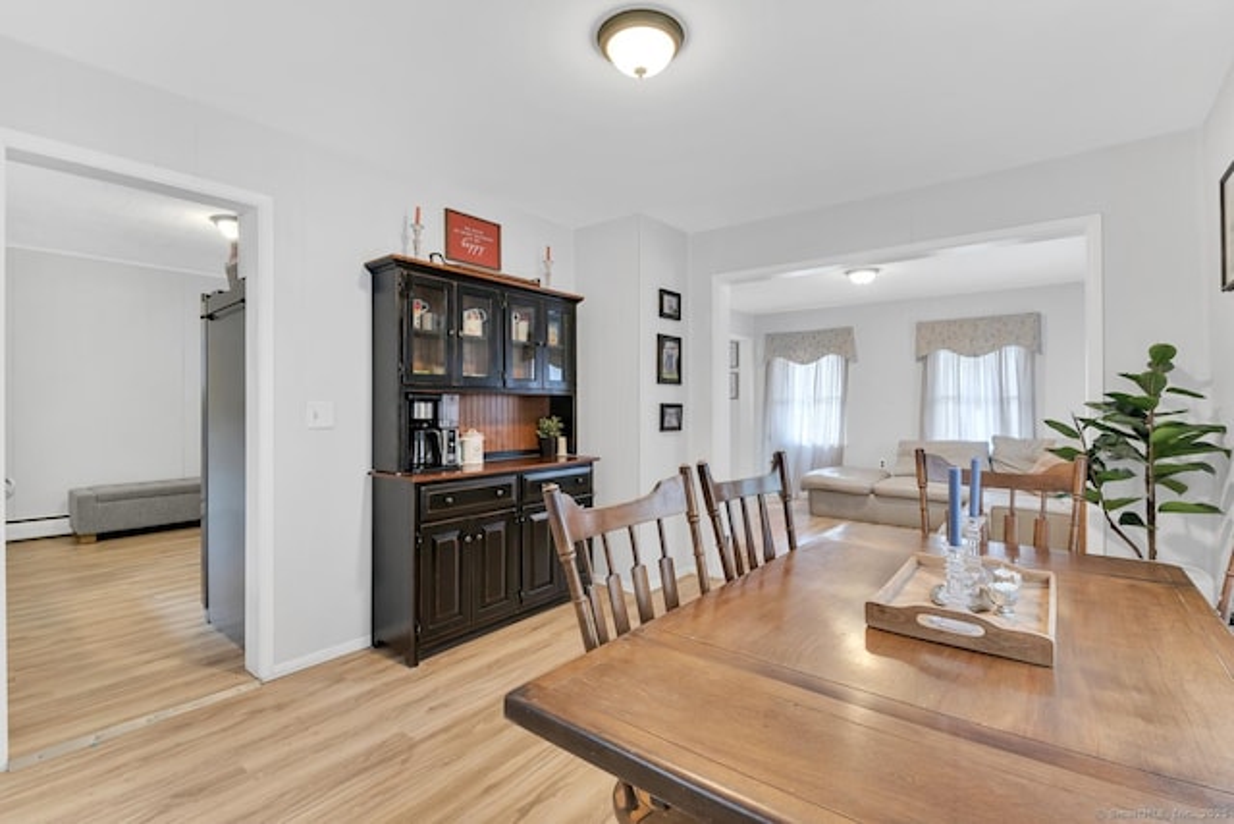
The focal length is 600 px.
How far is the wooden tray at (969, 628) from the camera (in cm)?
113.3
